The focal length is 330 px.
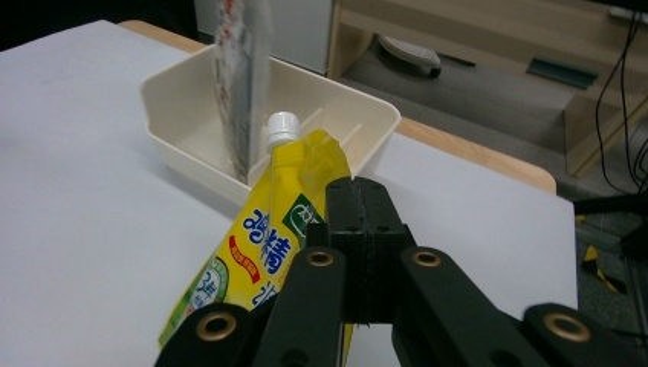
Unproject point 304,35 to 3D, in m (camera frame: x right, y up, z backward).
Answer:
(-0.084, 0.671, -1.511)

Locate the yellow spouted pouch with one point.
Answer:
(263, 253)

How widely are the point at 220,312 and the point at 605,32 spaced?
4.694ft

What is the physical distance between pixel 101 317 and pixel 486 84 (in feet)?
6.538

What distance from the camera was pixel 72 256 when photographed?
0.285 m

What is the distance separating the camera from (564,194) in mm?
1277

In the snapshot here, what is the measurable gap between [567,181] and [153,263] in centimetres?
154.1

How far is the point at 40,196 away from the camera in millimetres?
324

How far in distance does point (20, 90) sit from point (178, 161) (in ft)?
0.955

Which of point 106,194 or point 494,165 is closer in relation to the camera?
point 106,194

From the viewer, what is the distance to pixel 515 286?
1.004 ft

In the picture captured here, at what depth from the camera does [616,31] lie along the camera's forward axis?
1.028 m

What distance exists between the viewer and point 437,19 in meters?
1.254

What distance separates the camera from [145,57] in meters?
0.521

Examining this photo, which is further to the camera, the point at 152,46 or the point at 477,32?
the point at 477,32

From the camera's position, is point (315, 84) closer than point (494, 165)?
Yes

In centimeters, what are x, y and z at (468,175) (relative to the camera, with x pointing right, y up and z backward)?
(17.7, 1.0, -40.4)

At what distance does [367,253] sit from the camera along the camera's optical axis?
8.1 centimetres
